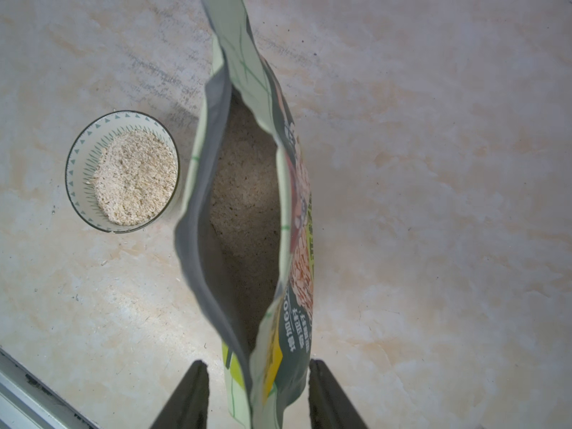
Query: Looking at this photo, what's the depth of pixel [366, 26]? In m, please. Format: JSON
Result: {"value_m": 0.315}
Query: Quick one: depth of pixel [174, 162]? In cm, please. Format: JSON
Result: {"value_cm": 24.8}
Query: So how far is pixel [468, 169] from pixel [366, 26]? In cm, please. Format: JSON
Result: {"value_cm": 19.9}
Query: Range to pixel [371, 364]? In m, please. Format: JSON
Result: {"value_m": 0.261}
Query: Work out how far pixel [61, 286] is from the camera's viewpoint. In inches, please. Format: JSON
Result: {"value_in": 10.3}
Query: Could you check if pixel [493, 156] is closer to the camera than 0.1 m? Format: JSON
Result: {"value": false}
